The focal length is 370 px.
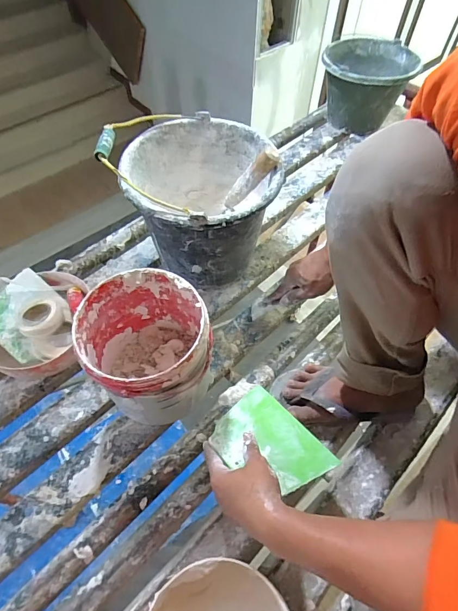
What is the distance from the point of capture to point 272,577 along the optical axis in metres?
0.516

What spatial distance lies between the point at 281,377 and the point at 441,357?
31.1 cm

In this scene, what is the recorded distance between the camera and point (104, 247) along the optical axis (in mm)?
814

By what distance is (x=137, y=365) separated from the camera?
65.0 cm

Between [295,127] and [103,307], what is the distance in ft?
2.770

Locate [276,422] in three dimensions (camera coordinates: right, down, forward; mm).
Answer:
(72, 177, 564)

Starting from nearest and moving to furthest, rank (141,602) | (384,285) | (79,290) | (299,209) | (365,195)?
(365,195)
(384,285)
(141,602)
(79,290)
(299,209)

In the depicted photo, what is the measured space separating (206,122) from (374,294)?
0.495 m

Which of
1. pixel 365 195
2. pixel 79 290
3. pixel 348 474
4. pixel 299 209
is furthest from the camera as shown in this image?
pixel 299 209

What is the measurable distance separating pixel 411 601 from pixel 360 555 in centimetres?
5.2

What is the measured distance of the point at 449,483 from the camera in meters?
0.429

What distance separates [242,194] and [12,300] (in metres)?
0.452

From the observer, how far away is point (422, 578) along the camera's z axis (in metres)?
0.348

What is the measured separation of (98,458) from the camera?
57.7cm

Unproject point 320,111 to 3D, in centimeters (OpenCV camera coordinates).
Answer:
(27.9, -59.2, 114.2)

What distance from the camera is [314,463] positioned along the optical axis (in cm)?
51.2

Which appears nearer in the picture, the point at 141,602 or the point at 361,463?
the point at 141,602

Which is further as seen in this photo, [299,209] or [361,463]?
[299,209]

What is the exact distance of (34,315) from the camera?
0.652 m

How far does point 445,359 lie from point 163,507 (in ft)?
1.823

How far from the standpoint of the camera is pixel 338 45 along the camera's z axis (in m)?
1.055

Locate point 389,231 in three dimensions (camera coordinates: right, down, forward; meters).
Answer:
(0.142, -0.066, 0.331)

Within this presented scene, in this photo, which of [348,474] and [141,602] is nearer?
[141,602]
